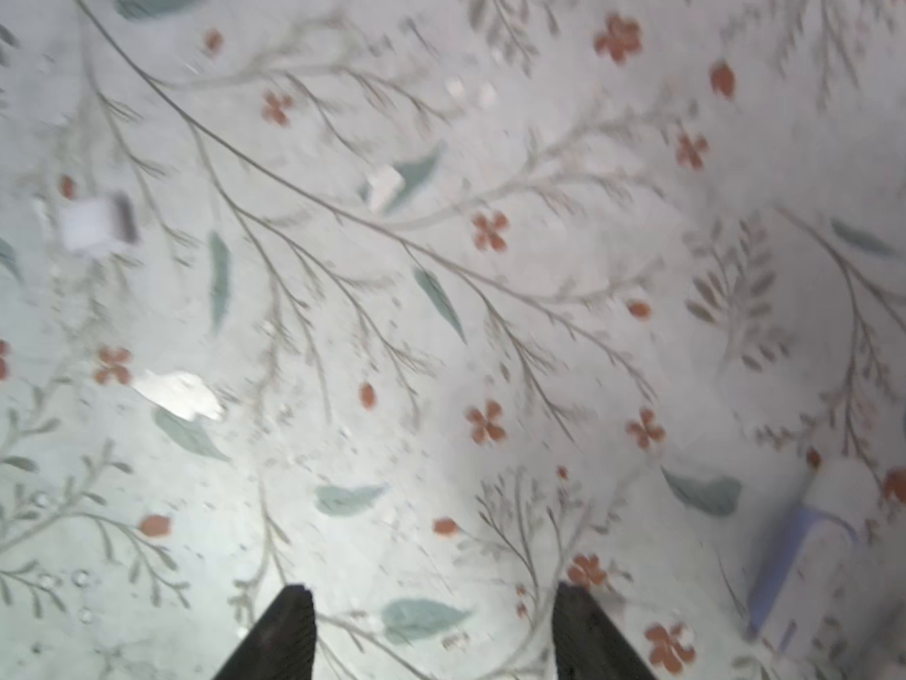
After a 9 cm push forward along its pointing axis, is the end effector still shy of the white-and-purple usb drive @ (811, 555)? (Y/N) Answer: N
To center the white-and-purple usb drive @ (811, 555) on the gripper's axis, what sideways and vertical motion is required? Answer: 4.7 in to the right / 1.3 in down
